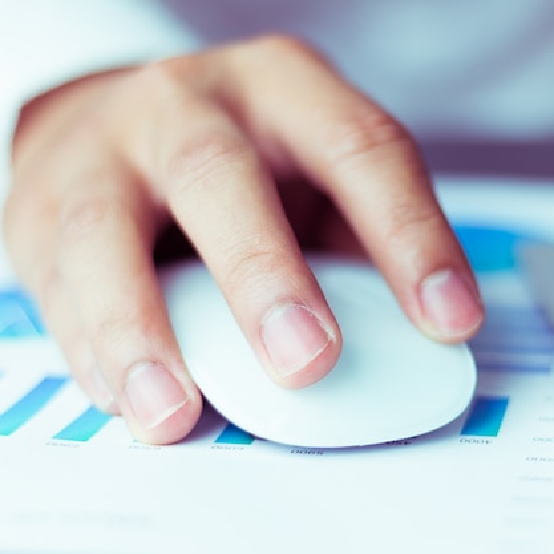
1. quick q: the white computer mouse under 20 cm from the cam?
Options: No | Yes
No
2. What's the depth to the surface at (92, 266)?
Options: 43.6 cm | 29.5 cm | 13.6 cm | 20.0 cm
29.5 cm
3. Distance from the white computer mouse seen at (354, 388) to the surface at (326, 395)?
0.6 cm
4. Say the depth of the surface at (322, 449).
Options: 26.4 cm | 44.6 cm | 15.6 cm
26.4 cm
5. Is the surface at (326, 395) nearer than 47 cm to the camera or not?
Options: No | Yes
Yes
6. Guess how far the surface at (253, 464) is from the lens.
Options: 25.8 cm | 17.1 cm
25.8 cm
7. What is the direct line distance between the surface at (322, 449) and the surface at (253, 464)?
1.4 cm
